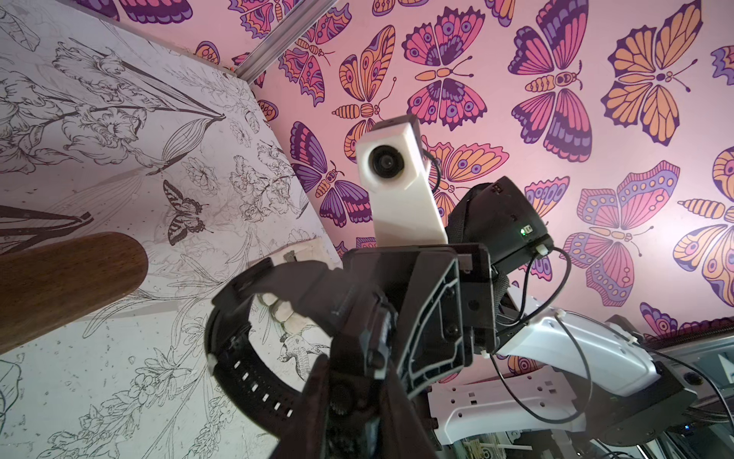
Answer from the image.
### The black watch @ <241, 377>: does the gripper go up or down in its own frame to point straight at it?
down

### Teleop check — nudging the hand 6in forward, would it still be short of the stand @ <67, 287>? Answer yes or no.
No

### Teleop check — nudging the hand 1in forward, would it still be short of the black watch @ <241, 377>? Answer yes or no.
No

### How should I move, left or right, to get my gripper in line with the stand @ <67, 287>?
left

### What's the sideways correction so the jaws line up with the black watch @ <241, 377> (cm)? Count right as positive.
-5.2

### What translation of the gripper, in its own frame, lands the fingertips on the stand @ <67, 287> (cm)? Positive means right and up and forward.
(-18.7, -2.1, 7.0)

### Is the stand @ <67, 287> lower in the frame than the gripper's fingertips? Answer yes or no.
No

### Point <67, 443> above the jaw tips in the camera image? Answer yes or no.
No

